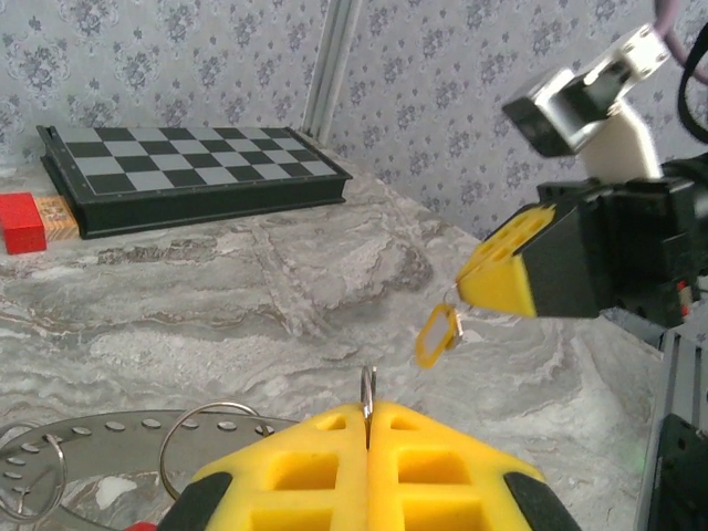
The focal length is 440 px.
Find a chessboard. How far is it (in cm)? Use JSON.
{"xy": [126, 179], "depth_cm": 47.1}
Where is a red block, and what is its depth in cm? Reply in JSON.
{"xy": [20, 220], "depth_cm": 39.1}
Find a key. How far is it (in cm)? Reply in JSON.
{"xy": [440, 334], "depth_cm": 24.9}
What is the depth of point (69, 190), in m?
0.442
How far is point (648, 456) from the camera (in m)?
0.421
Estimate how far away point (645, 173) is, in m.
0.211
